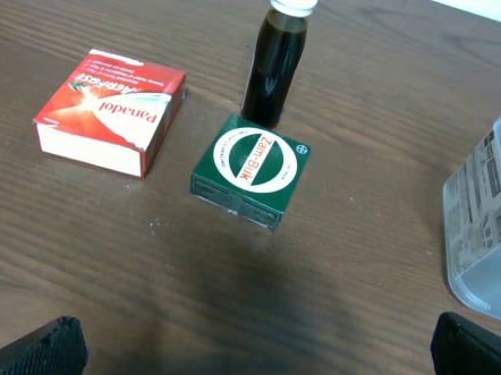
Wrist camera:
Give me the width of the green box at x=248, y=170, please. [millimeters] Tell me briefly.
Approximately 61 millimetres.
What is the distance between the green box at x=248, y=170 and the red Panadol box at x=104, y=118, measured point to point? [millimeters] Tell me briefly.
About 97 millimetres apart.
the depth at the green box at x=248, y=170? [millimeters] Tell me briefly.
Its depth is about 236 millimetres.
